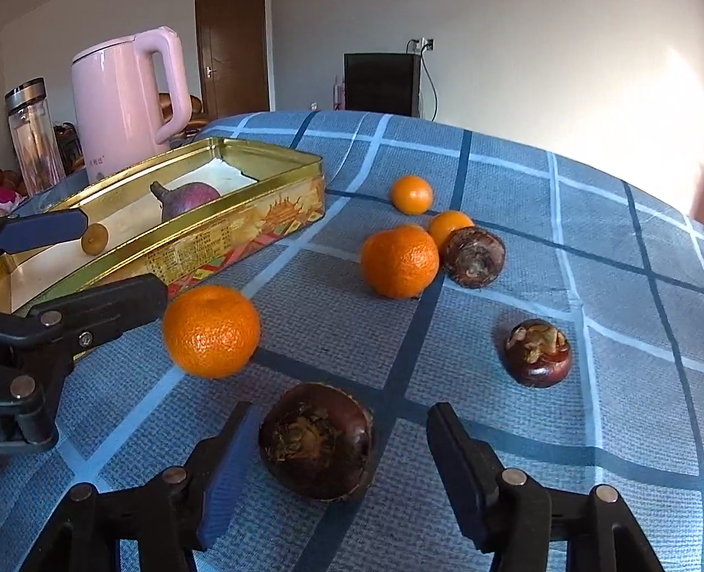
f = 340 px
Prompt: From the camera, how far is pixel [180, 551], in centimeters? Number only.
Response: 4

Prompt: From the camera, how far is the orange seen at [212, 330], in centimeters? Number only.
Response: 14

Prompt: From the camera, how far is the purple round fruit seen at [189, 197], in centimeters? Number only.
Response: 22

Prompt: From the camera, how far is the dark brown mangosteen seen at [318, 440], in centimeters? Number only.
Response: 10

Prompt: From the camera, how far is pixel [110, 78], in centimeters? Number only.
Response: 29

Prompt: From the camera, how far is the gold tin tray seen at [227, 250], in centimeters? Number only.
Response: 23

